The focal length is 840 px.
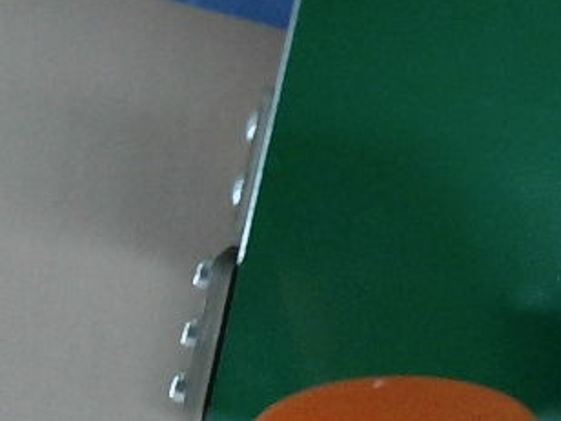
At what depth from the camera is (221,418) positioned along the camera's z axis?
0.20 m

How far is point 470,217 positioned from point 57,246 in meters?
0.14

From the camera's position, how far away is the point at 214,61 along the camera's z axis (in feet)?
0.84

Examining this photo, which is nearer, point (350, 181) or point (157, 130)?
point (350, 181)

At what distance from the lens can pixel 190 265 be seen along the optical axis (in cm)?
26.6

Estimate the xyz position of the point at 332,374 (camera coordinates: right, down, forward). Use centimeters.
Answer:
(1.2, 3.8, 19.2)

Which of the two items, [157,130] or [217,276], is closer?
[217,276]

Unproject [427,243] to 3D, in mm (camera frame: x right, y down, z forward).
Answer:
(33, 7, 186)

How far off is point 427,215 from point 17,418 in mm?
165

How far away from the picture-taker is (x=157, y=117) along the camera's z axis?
0.26 m

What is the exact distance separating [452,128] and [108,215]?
125 mm

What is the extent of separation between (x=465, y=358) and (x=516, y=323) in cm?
1.4

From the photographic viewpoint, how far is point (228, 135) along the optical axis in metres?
0.26

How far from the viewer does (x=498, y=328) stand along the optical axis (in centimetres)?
18.7

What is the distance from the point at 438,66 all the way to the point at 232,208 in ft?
0.32

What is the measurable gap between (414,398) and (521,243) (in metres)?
0.06

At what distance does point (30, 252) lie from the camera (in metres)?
0.27

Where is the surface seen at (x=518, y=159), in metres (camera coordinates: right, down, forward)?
(0.052, -0.011, 0.182)

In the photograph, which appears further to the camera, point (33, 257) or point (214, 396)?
point (33, 257)

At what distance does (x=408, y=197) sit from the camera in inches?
7.29

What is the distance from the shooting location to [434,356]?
18.9cm
